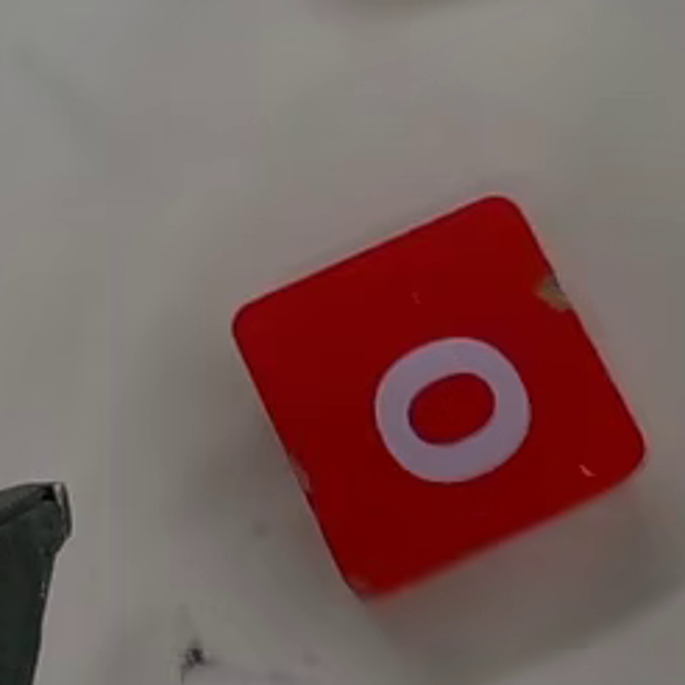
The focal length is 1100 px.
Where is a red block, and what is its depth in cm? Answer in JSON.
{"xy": [444, 405], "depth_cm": 11.2}
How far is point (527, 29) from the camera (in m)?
0.138
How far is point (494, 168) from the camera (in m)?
0.133
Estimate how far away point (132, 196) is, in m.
0.138
